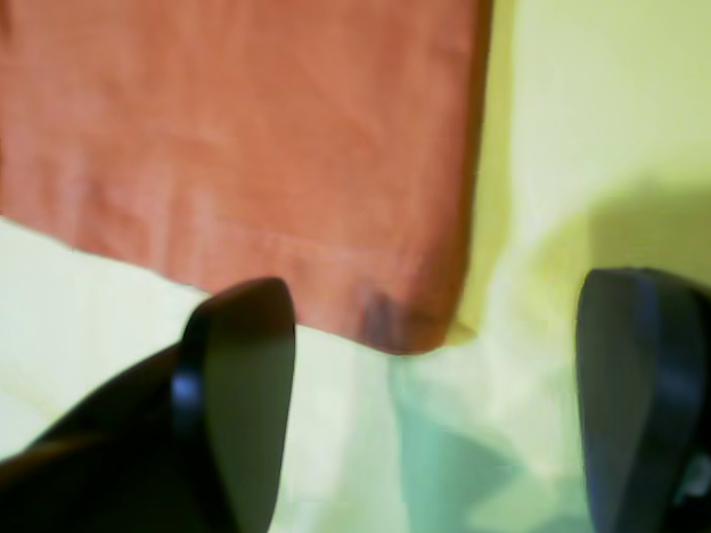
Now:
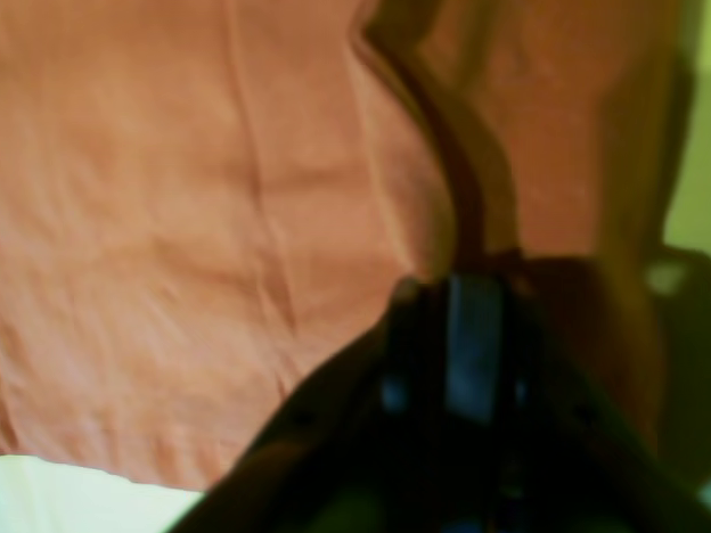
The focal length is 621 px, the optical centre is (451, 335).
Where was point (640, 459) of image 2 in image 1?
on the gripper
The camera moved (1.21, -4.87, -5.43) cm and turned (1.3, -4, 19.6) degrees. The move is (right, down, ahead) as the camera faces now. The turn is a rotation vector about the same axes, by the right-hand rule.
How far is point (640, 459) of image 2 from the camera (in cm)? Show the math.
Same point in image 1: it moves with the camera, so can't triangulate
Depth by eye ≈ 7.6 cm
